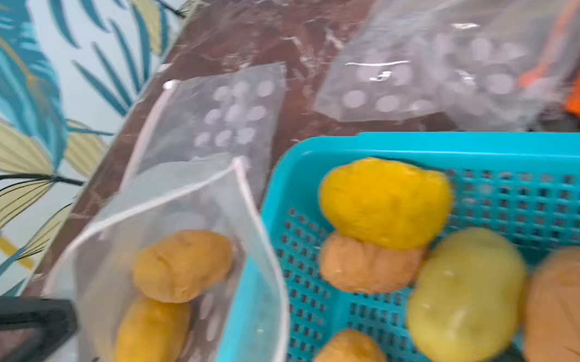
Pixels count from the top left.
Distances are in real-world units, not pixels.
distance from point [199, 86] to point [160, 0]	27.3 cm.
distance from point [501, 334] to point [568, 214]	8.4 cm.
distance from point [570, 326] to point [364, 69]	30.0 cm.
